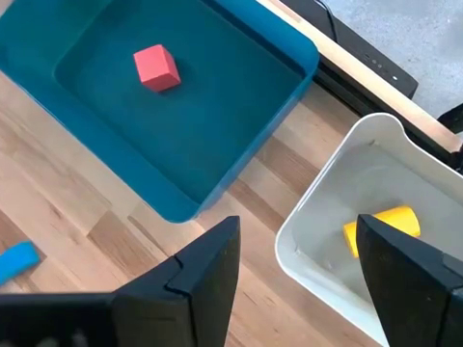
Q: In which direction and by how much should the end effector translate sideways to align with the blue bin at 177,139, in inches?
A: 4.4in left
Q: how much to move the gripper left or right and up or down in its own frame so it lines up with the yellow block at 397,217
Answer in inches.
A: 3.9in right; 3.0in down
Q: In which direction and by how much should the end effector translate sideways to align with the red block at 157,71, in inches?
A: 4.8in left
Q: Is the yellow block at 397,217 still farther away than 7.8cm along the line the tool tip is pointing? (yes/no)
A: Yes
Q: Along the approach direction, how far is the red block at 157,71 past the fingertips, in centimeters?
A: 21.8cm
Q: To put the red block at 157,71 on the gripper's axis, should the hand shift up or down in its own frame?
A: Up
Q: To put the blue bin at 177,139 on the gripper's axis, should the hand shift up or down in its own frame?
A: Down
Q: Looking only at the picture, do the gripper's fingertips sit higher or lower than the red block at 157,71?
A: Lower
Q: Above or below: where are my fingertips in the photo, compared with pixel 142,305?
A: Above
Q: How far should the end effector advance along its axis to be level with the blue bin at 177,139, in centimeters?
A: 22.3cm
